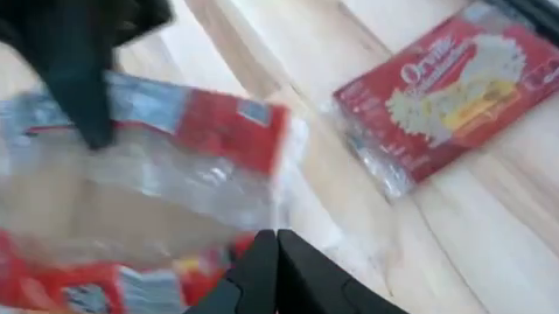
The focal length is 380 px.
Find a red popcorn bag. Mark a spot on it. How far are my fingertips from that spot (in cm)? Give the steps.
Where the fingertips would meet: pixel (275, 246), depth ≈ 10.9 cm
Red popcorn bag: pixel (426, 107), depth ≈ 31.3 cm
Forward = object depth - fingertip depth = 31.3 - 10.9 = 20.4 cm
Right of the fingertips ≈ 14.6 cm
Down from the fingertips ≈ -8.0 cm
Straight-line distance = √(forward² + right² + down²) = √(20.4² + 14.6² + (-8.0)²) = 26.3 cm
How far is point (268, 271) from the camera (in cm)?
7.7
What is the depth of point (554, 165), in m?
0.279
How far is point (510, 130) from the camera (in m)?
0.298
